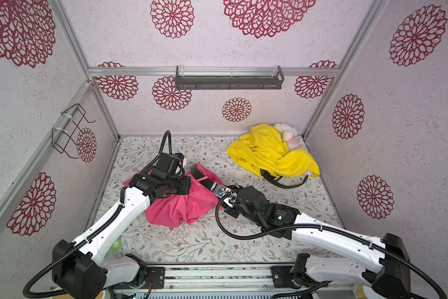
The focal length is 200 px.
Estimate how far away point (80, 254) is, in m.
0.410
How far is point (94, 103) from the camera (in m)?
1.044
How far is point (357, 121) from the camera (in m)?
0.874
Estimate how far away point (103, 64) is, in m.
0.929
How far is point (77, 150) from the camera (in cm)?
90.2
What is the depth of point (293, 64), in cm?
94.1
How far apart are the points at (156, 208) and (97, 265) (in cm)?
42.6
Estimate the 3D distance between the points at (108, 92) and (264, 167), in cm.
89.2
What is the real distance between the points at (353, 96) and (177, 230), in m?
0.986
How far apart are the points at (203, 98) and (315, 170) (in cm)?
67.0
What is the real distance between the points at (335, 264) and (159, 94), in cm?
100.2
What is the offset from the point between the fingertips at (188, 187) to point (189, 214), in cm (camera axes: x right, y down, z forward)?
-0.1, 12.1, 3.4
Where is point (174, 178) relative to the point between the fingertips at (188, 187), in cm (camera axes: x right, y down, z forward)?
-3.8, -4.9, -12.5
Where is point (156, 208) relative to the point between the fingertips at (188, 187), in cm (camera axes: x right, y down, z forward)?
-14.1, 10.2, 5.8
